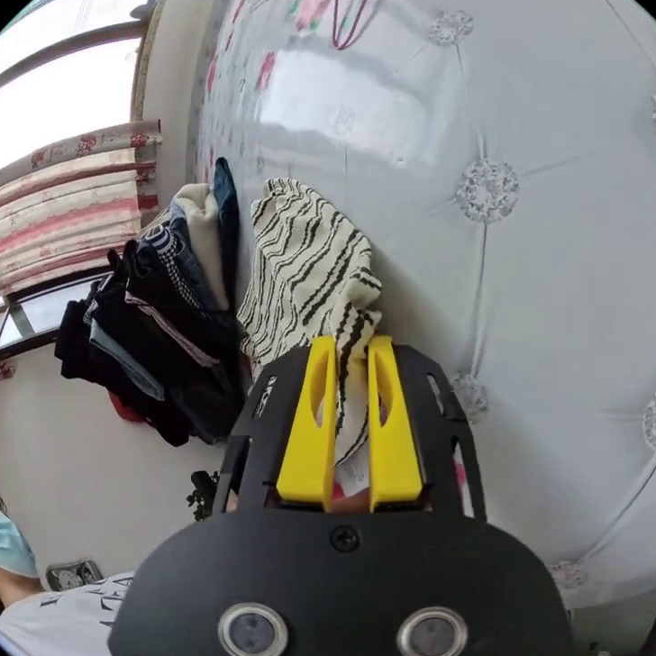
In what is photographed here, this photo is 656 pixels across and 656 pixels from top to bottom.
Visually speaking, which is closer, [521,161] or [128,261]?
[521,161]

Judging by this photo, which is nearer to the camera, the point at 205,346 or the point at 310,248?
the point at 310,248

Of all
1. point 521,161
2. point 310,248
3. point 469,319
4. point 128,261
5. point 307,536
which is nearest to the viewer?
point 307,536

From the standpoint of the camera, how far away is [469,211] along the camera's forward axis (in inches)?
4.45

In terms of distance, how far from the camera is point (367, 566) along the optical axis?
0.036 m

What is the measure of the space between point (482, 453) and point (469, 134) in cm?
17.9

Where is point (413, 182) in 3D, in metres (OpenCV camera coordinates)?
(0.052, -0.091, 0.138)

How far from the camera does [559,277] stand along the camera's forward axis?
80 millimetres

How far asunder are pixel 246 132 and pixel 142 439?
1.879m

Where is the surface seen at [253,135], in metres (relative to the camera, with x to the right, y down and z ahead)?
(-0.133, -0.340, 0.365)

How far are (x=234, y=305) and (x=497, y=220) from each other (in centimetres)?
70.3

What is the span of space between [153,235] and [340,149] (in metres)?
0.507

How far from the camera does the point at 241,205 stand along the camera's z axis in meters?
0.478

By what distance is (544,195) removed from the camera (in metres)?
0.077

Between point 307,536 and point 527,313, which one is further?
point 527,313

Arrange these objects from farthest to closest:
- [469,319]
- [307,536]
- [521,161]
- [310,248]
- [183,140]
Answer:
[183,140] > [310,248] > [469,319] > [521,161] > [307,536]

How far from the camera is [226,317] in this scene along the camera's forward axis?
701mm

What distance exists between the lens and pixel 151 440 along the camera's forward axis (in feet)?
4.601

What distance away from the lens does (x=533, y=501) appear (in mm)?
90

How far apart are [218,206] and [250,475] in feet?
2.012

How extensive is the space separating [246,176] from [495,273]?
0.475 meters

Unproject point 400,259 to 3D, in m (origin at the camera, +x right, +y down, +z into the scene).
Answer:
(0.048, -0.046, 0.161)

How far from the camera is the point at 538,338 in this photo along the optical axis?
9.3cm
